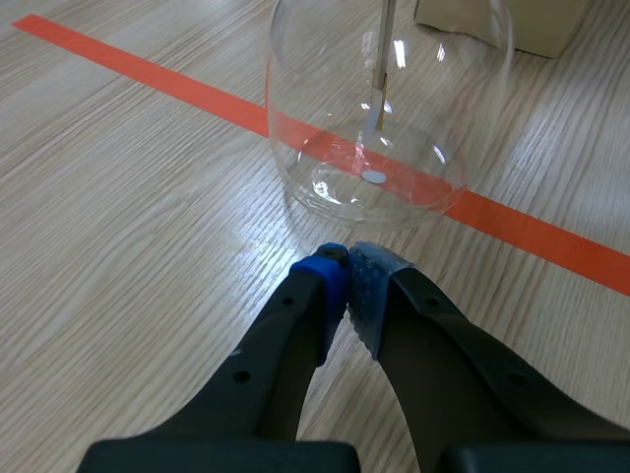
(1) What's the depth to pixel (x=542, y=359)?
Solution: 140 mm
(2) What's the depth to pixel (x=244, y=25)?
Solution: 279 mm
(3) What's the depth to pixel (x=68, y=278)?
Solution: 171 mm
